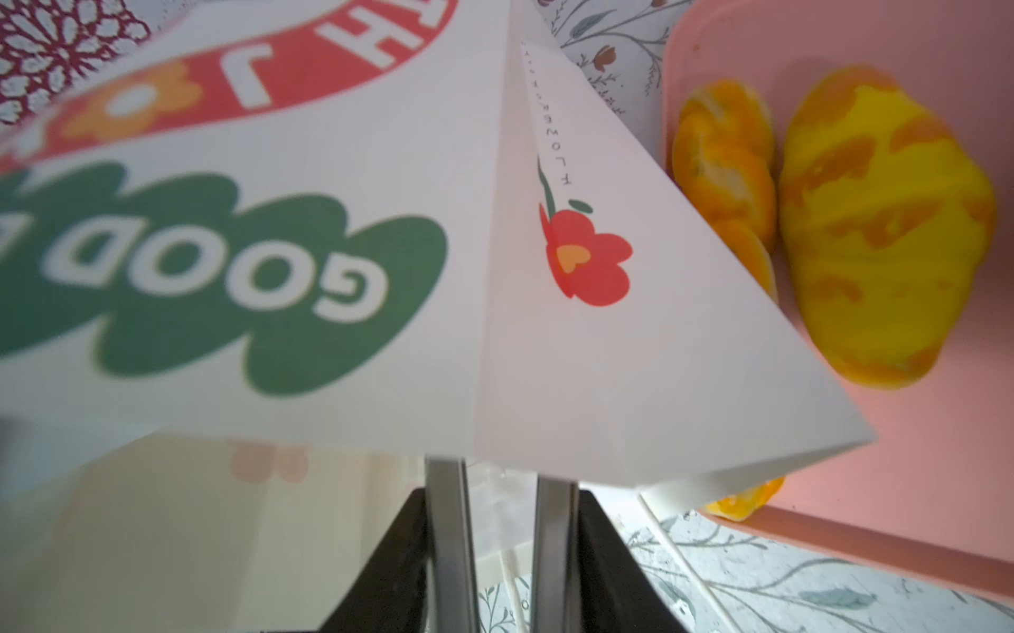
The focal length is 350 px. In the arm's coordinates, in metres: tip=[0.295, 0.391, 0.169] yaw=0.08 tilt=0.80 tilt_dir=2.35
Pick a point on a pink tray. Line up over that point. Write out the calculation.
Pink tray: at (906, 506)
Spot straight below the gripper: (632, 420)
Offset right in the image ≈ 0.113 m
Offset up in the image ≈ -0.024 m
Image right, in the arm's axes = (cos(yaw), sin(yaw)) = (cos(0.08), sin(0.08)) = (0.997, 0.080)
Image up, in the arm's axes = (-sin(yaw), cos(yaw)) = (-0.080, 0.997)
Move = offset right × image right + offset up × image up = 0.113 × (0.997, 0.080) + (-0.024) × (-0.080, 0.997) = (0.115, -0.015) m
Goal = tip + move = (0.295, 0.391) + (0.115, -0.015) = (0.410, 0.376) m
Length of the move = √(0.115² + (-0.015)²) = 0.116 m
Already lined up (within 0.02 m)? 0.116 ≥ 0.02, so no
